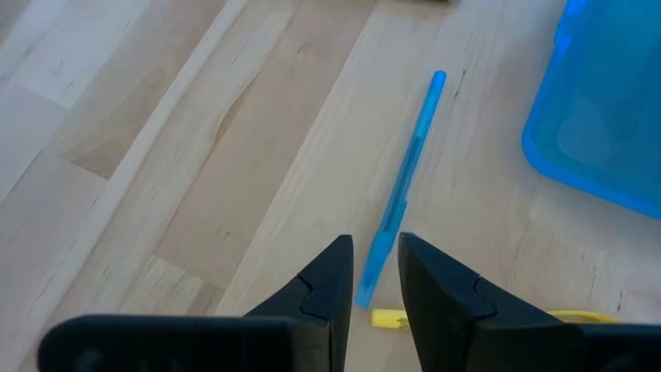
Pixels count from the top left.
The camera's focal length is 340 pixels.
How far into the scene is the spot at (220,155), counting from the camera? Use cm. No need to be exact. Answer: 20 centimeters
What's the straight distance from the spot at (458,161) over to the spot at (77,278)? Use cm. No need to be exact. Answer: 23 centimeters
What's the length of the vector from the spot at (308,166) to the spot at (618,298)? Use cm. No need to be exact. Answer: 19 centimeters
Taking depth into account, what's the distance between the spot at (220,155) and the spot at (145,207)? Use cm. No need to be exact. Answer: 5 centimeters
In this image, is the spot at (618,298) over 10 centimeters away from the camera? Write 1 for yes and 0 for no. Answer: 1
